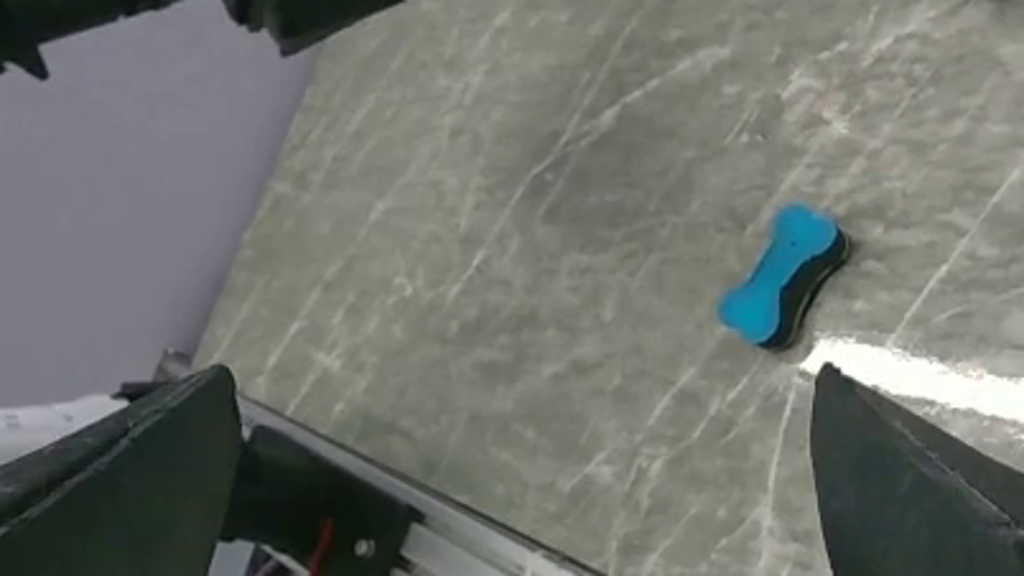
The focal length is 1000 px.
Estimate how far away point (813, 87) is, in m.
0.554
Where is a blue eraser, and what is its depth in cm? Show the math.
Pixel: (808, 245)
Edge pixels: (747, 337), (825, 218)
Size in the image = √((825 - 747)² + (337 - 218)²) = 142 px
Physical size ≈ 7.1 cm
Depth = focal length × physical size / size in the image = 1000 × 7.1 / 142 = 50.0 cm
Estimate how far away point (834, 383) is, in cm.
14.0
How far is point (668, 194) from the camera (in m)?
0.595
